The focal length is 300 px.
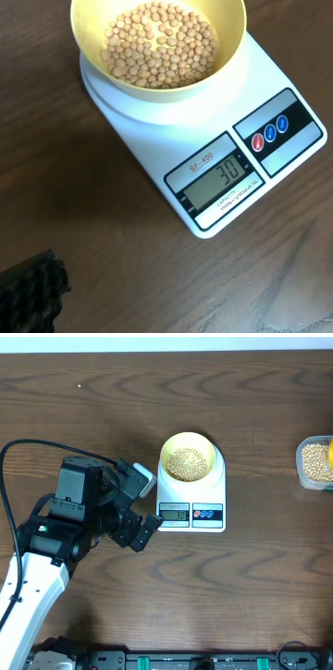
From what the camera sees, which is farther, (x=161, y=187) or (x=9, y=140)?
(x=9, y=140)

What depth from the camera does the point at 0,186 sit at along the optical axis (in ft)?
0.864

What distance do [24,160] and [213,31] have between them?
188 millimetres

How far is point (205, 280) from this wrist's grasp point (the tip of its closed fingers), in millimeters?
159

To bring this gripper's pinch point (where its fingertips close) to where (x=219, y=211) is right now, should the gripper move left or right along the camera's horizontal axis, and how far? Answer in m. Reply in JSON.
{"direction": "right", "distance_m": 0.031}

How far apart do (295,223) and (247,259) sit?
0.174 ft

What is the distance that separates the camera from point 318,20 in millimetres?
301

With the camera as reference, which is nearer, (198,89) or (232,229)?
(198,89)

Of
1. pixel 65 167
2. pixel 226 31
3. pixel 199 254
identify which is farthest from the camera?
pixel 65 167

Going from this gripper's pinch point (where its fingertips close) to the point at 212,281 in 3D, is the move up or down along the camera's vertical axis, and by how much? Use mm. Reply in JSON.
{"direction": "down", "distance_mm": 59}

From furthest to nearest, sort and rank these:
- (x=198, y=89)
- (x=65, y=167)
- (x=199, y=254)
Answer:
(x=65, y=167) → (x=199, y=254) → (x=198, y=89)

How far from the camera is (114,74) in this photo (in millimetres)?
226

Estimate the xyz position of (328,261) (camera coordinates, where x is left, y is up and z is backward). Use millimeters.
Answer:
(-139, -82, -241)

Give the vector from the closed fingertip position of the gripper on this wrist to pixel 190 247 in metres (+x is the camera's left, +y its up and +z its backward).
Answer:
(-0.008, -0.033, -0.153)

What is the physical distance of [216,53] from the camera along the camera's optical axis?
230 millimetres

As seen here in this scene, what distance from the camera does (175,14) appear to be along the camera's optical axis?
24.4cm

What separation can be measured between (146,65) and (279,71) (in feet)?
0.395

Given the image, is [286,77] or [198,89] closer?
[198,89]

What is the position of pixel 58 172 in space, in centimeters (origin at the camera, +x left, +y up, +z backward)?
(8.8, -0.5, -26.5)

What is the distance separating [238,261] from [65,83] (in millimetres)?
219

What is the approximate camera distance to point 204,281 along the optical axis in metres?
0.240

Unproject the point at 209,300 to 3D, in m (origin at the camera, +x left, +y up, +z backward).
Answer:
(-0.035, -0.107, -0.236)

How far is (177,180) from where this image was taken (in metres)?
0.238

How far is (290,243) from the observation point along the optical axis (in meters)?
0.245

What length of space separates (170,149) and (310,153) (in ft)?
0.402

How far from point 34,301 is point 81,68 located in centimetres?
22.7

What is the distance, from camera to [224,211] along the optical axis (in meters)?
0.236
